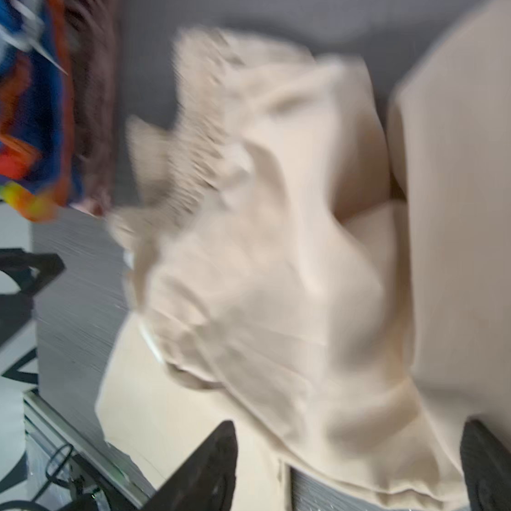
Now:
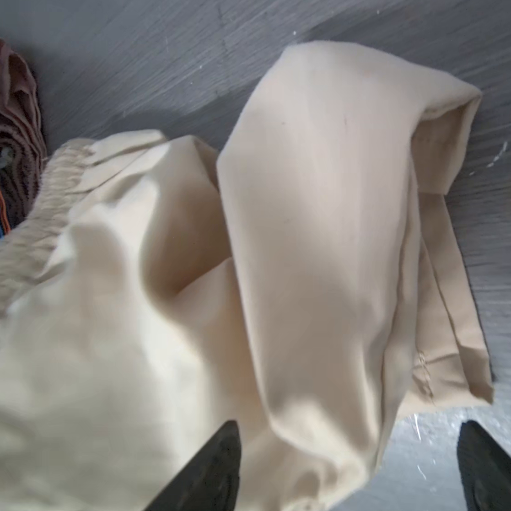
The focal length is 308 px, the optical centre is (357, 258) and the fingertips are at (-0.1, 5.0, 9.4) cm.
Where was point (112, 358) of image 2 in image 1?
[267, 265]
